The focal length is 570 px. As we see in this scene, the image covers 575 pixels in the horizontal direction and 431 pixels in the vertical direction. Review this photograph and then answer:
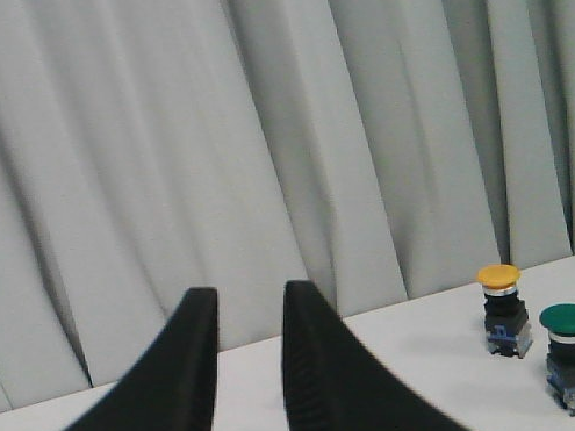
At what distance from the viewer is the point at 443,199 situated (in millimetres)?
659

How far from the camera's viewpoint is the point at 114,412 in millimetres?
70

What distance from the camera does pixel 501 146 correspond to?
25.83 inches

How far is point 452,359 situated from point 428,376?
34 mm

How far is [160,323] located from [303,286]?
0.592 m

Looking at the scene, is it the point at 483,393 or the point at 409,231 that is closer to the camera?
the point at 483,393

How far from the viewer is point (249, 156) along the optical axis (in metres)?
0.618

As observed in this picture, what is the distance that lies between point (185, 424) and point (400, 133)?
60.0 centimetres

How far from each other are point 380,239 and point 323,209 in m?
0.078

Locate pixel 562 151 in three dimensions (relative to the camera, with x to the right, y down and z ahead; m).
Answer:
(0.320, -0.075, 0.678)

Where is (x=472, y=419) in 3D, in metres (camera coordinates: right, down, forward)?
(0.147, 0.163, 0.478)

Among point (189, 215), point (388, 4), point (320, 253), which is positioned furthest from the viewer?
point (320, 253)

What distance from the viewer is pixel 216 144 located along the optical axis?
60.8 cm

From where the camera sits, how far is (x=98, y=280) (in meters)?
0.641

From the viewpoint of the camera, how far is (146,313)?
66.5cm

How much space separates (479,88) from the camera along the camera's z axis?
0.640 metres

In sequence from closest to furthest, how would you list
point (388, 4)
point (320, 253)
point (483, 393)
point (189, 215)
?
1. point (483, 393)
2. point (388, 4)
3. point (189, 215)
4. point (320, 253)

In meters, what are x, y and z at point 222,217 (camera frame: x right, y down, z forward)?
(-0.073, 0.003, 0.638)

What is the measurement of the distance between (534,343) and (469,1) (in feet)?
1.159

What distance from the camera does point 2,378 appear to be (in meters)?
0.670

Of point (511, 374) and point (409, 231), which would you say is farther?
point (409, 231)

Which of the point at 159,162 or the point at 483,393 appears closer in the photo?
the point at 483,393

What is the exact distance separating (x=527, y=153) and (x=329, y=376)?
63.3 centimetres
